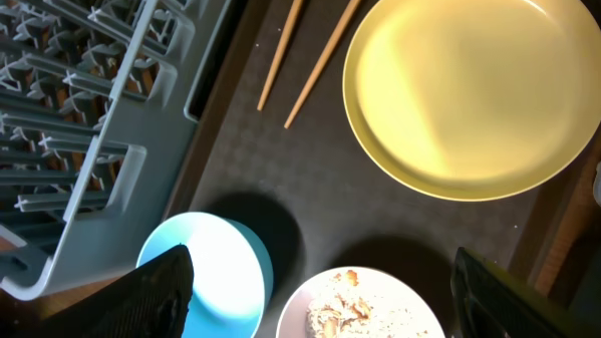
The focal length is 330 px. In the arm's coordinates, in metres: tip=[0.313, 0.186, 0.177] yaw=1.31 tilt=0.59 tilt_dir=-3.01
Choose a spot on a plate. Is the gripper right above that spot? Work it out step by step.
Plate: pixel (478, 72)
Spot straight below the gripper: (374, 222)
Error right in the image ≈ 0.084 m
Error up in the image ≈ 0.120 m
Image right, in the arm's axes = (cos(yaw), sin(yaw)) = (cos(1.31), sin(1.31)) = (0.258, 0.966)
Image up, in the arm's axes = (-sin(yaw), cos(yaw)) = (-0.966, 0.258)
Move = error right × image right + error up × image up = 0.084 × (0.258, 0.966) + 0.120 × (-0.966, 0.258) = (-0.094, 0.112) m
Target = tip + move = (0.313, 0.186) + (-0.094, 0.112) = (0.219, 0.298) m
Length of the move = √((-0.094)² + 0.112²) = 0.146 m
Lined up (within 0.02 m)? 0.146 ≥ 0.02, so no
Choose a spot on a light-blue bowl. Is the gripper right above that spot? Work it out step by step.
Light-blue bowl: pixel (231, 258)
Spot straight below the gripper: (374, 222)
Error right in the image ≈ -0.128 m
Error up in the image ≈ -0.035 m
Image right, in the arm's axes = (cos(yaw), sin(yaw)) = (cos(1.31), sin(1.31)) = (0.258, 0.966)
Image up, in the arm's axes = (-sin(yaw), cos(yaw)) = (-0.966, 0.258)
Move = error right × image right + error up × image up = -0.128 × (0.258, 0.966) + (-0.035) × (-0.966, 0.258) = (0.001, -0.133) m
Target = tip + move = (0.313, 0.186) + (0.001, -0.133) = (0.314, 0.053) m
Length of the move = √(0.001² + (-0.133)²) = 0.133 m
Lined up (within 0.02 m)? 0.133 ≥ 0.02, so no
